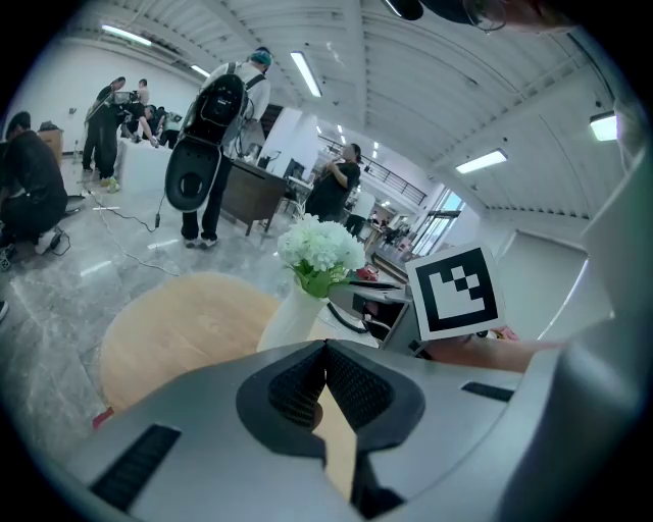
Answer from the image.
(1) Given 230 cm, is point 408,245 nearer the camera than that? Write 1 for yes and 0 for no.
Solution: 0
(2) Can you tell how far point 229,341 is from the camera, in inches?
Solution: 12 in
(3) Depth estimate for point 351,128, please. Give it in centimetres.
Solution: 326 cm
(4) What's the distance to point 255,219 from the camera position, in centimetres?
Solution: 169 cm
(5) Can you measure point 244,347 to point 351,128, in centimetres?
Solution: 482 cm
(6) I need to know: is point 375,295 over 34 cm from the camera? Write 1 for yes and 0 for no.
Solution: 0
